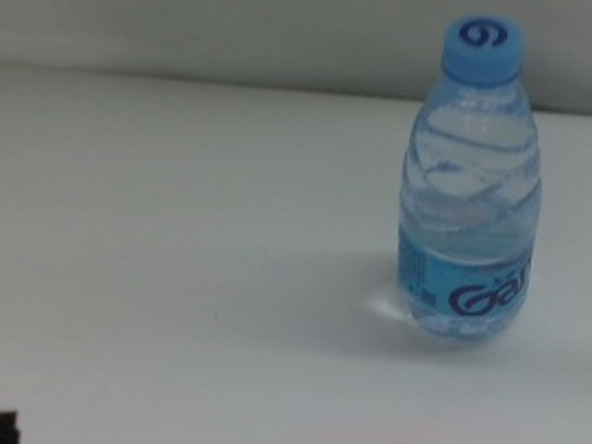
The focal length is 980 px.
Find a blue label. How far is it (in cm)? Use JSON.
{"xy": [458, 288], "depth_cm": 45.6}
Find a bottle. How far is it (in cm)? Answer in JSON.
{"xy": [473, 190], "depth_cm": 42.7}
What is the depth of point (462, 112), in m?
0.405
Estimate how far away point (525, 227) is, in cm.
44.8
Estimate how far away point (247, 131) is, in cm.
59.4
